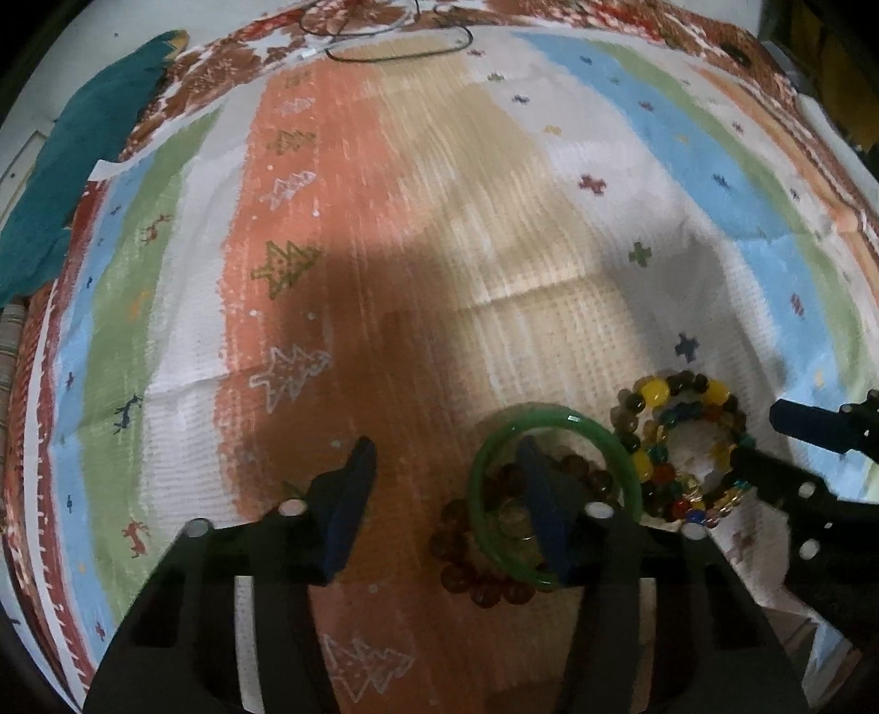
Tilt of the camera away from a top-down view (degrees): 19°
